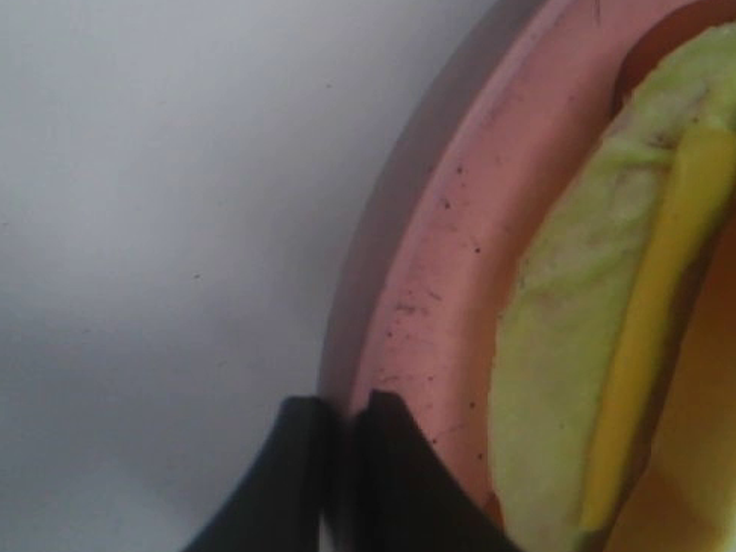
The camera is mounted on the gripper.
[request] I want to know how far the pink plate at (442, 269) is from the camera.
[reply] 12.7 cm
[request] I want the one farther from the camera, the surface at (43, 90) or the surface at (612, 345).
[reply] the surface at (43, 90)
[request] From the camera, how far is the surface at (230, 202)?
[reply] 22.0 cm
[request] Is the surface at (485, 414) in front of the surface at (129, 87), as seen from the camera? Answer yes or no.
[reply] yes
[request] Can you estimate how far the surface at (230, 202) is from the pink plate at (442, 269)?
[reply] 11.0 cm
[request] Straight-line distance, the surface at (244, 432) to the surface at (485, 414)?
[reply] 13.2 cm
[request] How far does the surface at (188, 323) lie from the point of view of this shot?
[reply] 22.7 cm
[request] what is distance of the surface at (244, 432) to the camera
[reply] 25.2 cm
